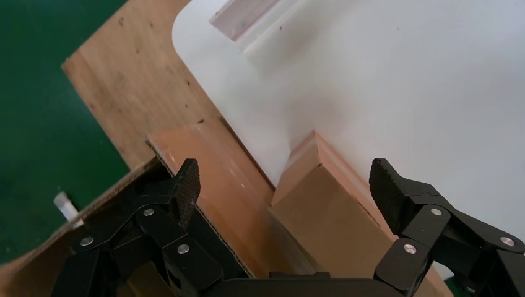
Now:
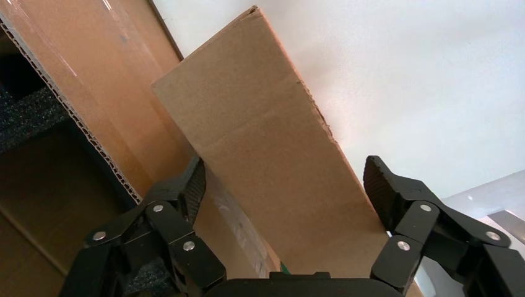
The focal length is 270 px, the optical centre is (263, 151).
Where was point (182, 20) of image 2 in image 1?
[243, 132]
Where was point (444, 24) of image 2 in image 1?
[447, 96]
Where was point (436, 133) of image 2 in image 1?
[473, 181]
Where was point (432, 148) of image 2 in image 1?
[474, 195]
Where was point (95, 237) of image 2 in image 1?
on the gripper
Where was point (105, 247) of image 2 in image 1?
on the gripper
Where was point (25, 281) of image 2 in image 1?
out of view
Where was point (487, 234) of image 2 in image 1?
on the gripper
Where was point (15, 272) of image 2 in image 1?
out of view
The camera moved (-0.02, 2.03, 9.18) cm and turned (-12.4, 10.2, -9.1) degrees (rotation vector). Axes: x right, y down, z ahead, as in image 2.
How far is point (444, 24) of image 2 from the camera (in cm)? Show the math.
In image 1: (447, 96)
Lens distortion: small
Without the rotation = (447, 96) rotated by (12.4, -10.2, 9.1) degrees = (402, 66)
Parallax in x = 402 - 444 = -42 px
Pixels from centre = 402 - 263 = 139 px
Depth = (focal length * move right - pixels from centre * move ahead) / parallax = (270 * (-0.02) - 139 * 9.18) / (-42) = (-5.4 - 1276.02) / (-42) = -1281.42 / (-42) = 30.5 cm
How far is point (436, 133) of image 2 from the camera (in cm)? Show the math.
In image 1: (473, 181)
Lens distortion: small
Without the rotation = (473, 181) rotated by (12.4, -10.2, 9.1) degrees = (401, 148)
Parallax in x = 401 - 436 = -35 px
Pixels from centre = 401 - 263 = 138 px
Depth = (focal length * move right - pixels from centre * move ahead) / parallax = (270 * (-0.02) - 138 * 9.18) / (-35) = (-5.4 - 1266.84) / (-35) = -1272.24 / (-35) = 36.3 cm
